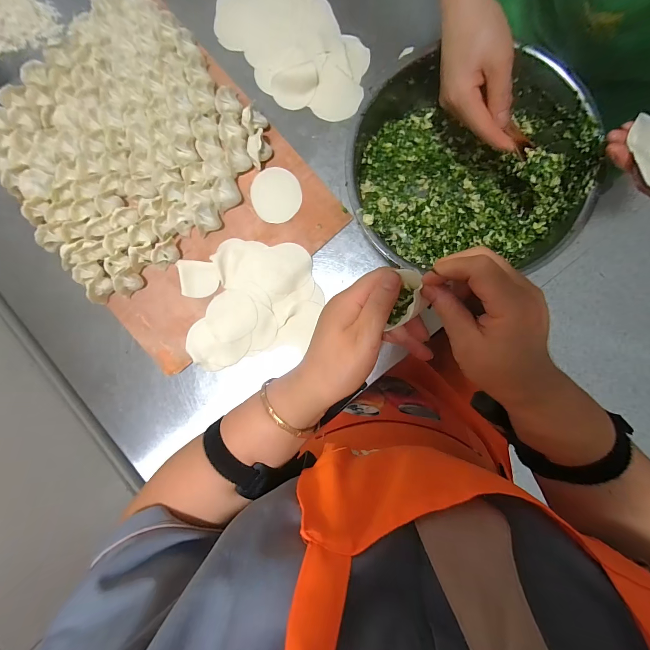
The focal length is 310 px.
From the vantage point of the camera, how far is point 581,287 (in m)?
1.042

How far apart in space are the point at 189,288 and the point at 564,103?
522 mm

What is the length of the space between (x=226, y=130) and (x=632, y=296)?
1339 mm

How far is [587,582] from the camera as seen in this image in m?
0.174

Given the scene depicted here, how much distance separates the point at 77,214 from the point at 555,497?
0.658 metres

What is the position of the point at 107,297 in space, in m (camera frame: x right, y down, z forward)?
(-0.317, -0.040, 0.450)

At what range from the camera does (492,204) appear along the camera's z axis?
1.360 feet

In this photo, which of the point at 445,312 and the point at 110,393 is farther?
the point at 110,393

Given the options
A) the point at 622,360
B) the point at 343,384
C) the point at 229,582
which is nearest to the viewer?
the point at 229,582

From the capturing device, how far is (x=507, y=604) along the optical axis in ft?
0.491

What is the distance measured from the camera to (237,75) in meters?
0.453

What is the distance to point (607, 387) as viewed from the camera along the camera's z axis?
3.441 ft

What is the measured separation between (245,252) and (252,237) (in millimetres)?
25

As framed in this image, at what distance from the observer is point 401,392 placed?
1.610ft

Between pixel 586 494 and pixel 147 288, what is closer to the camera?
pixel 586 494

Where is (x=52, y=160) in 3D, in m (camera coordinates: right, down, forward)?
(-0.386, -0.232, 0.436)

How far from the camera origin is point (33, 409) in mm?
415

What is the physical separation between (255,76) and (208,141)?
0.132m

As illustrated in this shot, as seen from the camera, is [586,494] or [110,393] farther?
[110,393]

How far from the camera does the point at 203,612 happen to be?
14.9cm

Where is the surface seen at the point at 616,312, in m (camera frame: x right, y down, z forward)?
(0.978, -0.041, 1.036)

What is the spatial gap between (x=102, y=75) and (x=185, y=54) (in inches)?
4.67

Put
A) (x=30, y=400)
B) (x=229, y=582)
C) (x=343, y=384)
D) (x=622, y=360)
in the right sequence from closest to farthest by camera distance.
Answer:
(x=229, y=582), (x=343, y=384), (x=30, y=400), (x=622, y=360)
